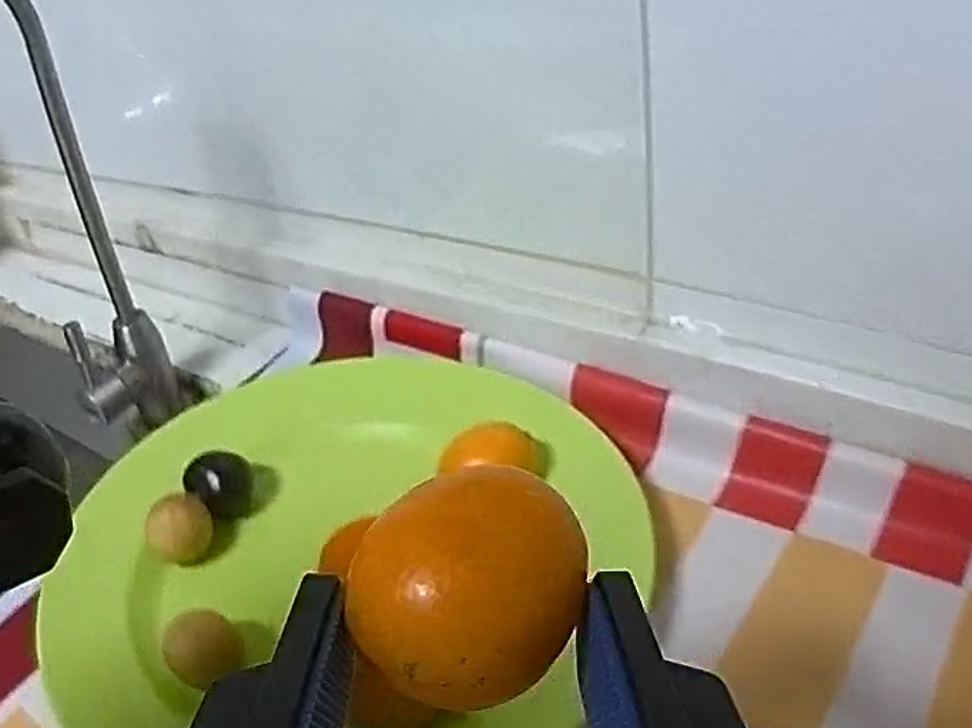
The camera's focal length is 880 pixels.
Prompt: Where should a robot be, right or left of the plate located at (337, 439), to push it away from the side edge of the picture it's nearest?
Response: left

Prompt: From the camera's view, a person staring at the dark fruit located at (218, 477) hears 'look at the orange located at (463, 600)'. Which way do they turn, right or left?
Response: right

Prompt: If they were exactly equal in size, which would fill less of the frame: the orange located at (463, 600) or the dark fruit located at (218, 477)?
Response: the dark fruit

Prompt: After the wrist spins the camera 360 degrees about its viewing axis, where does the plate located at (337, 439) appear, right or left?
Response: left

Prompt: To slide the orange located at (463, 600) away from the dark fruit located at (218, 477), which way should I push it, right or left, from the camera's view?
Response: right

